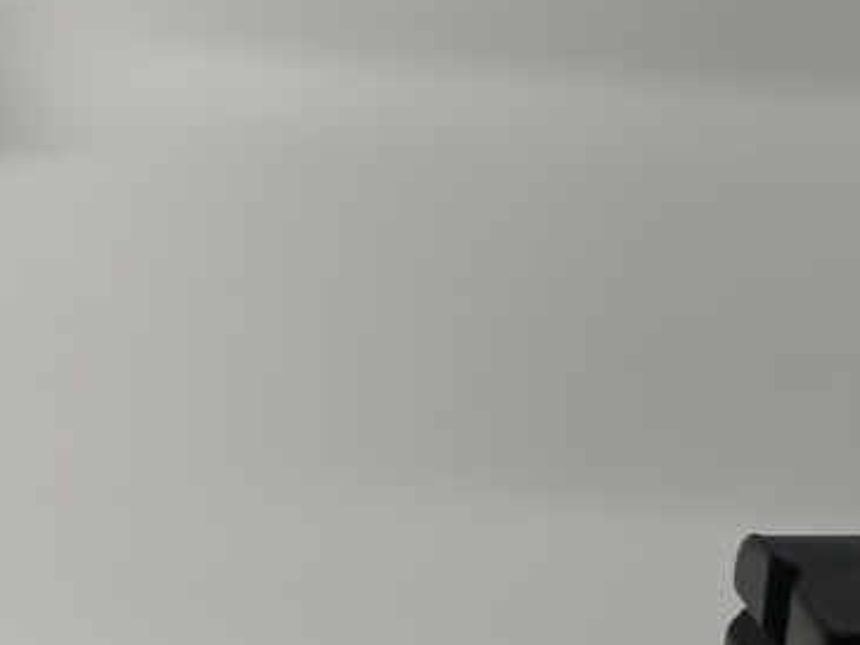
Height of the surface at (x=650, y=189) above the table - 0.0 centimeters
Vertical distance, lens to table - 41.3 centimeters
